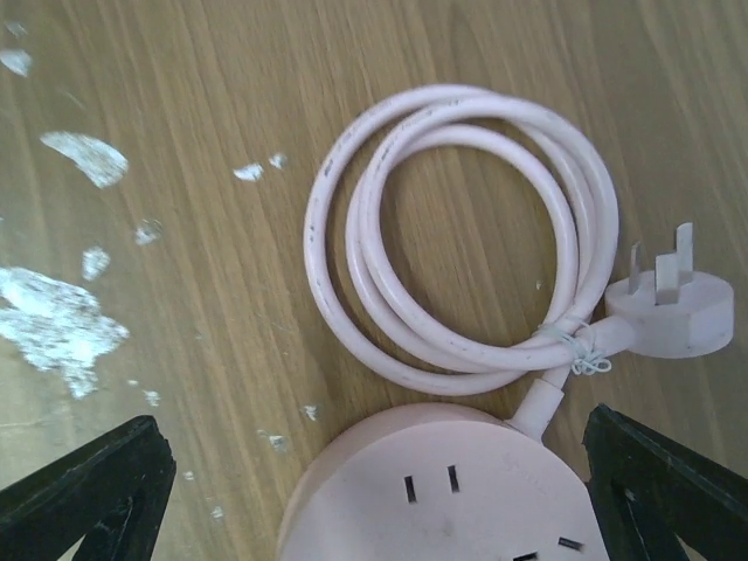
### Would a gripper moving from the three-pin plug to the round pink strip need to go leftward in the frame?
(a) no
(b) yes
b

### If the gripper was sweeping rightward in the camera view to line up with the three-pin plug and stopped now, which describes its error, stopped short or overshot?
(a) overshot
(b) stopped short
b

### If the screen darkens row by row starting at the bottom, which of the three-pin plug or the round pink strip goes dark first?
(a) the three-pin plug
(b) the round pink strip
b

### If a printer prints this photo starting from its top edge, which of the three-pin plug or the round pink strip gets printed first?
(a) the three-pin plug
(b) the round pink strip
a

